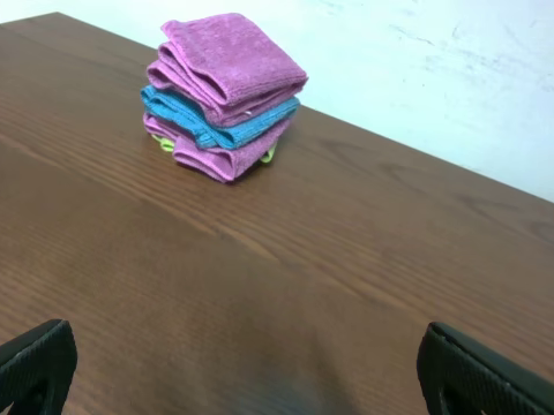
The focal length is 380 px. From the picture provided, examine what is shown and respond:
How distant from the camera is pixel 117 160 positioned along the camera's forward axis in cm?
37.1

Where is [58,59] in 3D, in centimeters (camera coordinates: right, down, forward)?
(-30.8, -20.9, 50.0)

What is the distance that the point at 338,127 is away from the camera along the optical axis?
1.929 ft

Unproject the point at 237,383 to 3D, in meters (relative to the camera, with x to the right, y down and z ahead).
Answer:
(-0.026, 0.114, 0.240)

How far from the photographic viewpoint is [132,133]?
16.38 inches

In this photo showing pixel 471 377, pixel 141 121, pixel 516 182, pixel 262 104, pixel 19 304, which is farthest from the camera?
pixel 516 182

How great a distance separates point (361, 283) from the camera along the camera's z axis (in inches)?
13.57

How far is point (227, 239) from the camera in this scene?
33.6cm

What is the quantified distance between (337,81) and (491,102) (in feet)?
0.738

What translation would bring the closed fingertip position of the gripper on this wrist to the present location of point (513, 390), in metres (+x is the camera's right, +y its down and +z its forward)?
(0.049, -0.003, -0.028)

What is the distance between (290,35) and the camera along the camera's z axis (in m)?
0.594

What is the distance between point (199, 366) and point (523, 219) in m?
0.486

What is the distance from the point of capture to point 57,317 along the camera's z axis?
233mm

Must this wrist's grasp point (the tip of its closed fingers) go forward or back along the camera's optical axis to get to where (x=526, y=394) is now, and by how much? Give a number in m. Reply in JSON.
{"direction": "back", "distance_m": 0.030}

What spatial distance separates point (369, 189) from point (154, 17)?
0.470m

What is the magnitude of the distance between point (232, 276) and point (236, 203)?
3.67 inches

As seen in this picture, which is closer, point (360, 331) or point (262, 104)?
point (360, 331)

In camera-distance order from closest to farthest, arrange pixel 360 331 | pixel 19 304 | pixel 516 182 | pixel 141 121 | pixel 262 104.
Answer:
pixel 19 304 < pixel 360 331 < pixel 262 104 < pixel 141 121 < pixel 516 182

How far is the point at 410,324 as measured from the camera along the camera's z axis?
0.324 meters

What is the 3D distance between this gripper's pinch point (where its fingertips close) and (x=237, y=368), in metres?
0.171

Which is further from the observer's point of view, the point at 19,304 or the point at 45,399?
the point at 19,304

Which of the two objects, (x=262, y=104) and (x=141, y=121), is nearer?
(x=262, y=104)

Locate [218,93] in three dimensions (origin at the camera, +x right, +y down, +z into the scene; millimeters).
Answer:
(-52, -101, 330)

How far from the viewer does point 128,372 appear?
223 millimetres

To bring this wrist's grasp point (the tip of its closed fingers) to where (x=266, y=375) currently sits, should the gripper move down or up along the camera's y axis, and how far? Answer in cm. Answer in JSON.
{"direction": "down", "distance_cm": 7.8}

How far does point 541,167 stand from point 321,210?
0.410m

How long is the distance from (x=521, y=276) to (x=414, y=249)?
0.407ft
